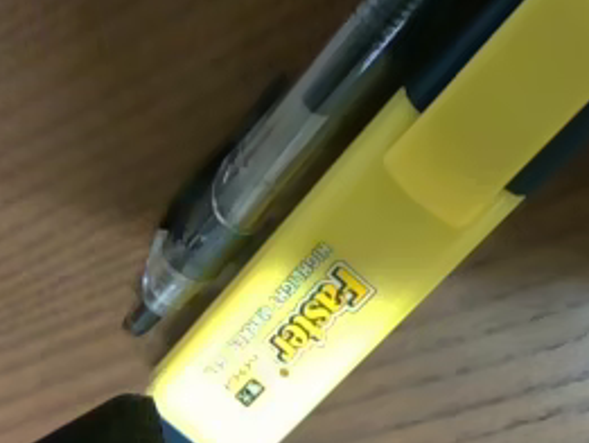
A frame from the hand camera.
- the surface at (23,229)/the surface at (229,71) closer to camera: the surface at (229,71)
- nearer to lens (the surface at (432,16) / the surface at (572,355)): the surface at (432,16)
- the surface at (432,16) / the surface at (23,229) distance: 3.6 inches
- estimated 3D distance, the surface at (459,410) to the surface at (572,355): 1.0 inches
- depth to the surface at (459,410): 5.3 inches
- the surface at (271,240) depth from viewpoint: 4.8 inches
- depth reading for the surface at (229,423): 5.4 inches
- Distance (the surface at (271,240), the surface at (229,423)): 1.4 inches
